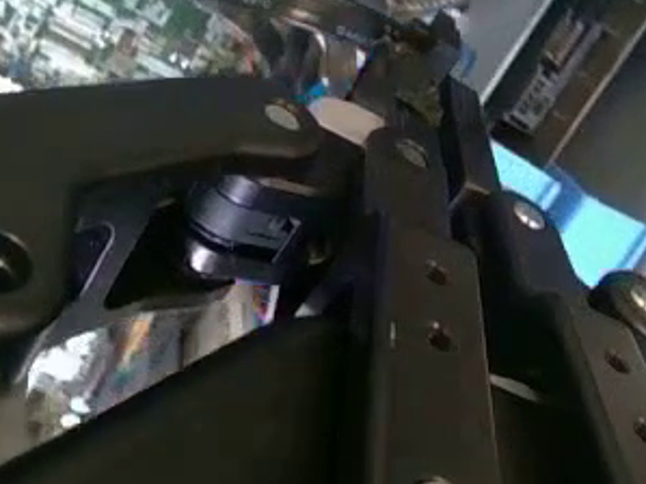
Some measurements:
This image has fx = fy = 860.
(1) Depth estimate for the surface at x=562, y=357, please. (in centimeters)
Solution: The surface at x=562, y=357 has a depth from the camera of 9.1 cm.
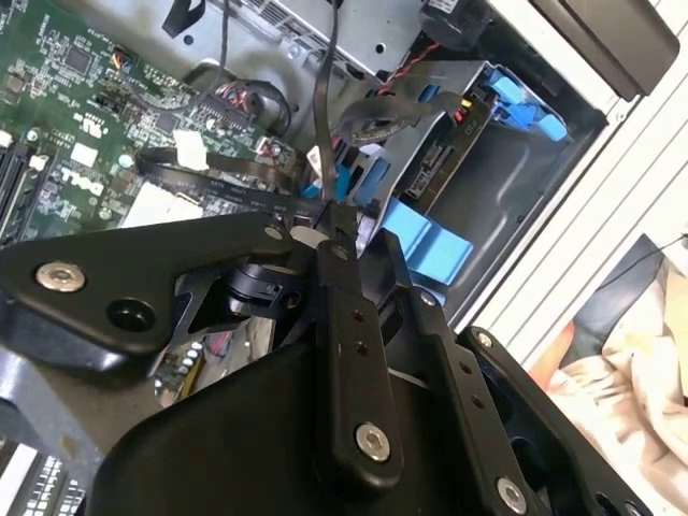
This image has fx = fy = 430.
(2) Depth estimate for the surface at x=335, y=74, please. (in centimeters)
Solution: The surface at x=335, y=74 has a depth from the camera of 30.7 cm.
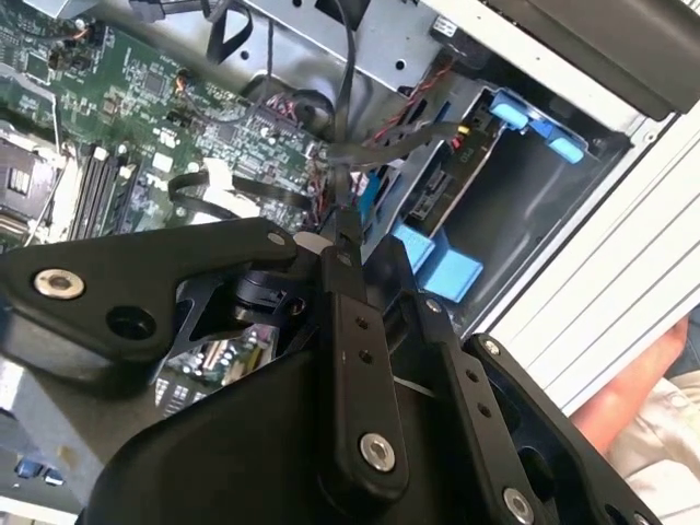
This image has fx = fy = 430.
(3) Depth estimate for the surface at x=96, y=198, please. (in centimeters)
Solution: The surface at x=96, y=198 has a depth from the camera of 32.7 cm.
